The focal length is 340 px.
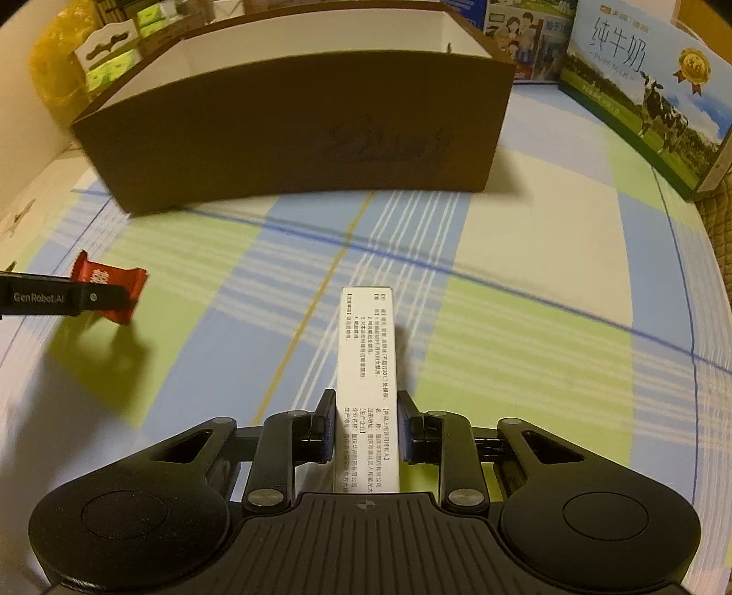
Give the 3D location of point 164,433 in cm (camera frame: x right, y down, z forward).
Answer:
(-12.2, 7.1, 17.2)

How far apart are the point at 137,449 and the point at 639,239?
43.1 centimetres

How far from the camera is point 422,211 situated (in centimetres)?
25.0

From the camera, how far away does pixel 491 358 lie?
0.630 feet

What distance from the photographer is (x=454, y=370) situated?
0.189m

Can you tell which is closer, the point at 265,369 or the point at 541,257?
the point at 265,369

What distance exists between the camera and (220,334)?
0.205m

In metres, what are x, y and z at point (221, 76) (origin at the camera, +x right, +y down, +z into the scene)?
(-0.092, -0.153, 0.163)

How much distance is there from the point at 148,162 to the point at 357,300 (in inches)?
8.80

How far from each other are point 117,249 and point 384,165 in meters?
0.248

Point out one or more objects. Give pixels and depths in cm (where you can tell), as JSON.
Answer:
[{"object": "long white printed box", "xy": [367, 357], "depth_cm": 12.9}, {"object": "brown open-topped cardboard box", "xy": [293, 132], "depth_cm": 21.0}, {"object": "red candy wrapper", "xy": [115, 274], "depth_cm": 20.6}, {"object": "milk carton case", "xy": [640, 91]}]

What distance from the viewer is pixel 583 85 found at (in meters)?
0.341

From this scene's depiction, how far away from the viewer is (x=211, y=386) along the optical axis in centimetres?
18.7

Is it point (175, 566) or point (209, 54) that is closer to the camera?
point (175, 566)

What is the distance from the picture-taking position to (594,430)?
0.164 m

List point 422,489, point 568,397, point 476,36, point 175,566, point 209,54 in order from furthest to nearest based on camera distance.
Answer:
point 209,54
point 476,36
point 568,397
point 422,489
point 175,566

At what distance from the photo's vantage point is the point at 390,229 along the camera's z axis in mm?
242

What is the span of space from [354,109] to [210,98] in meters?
0.098
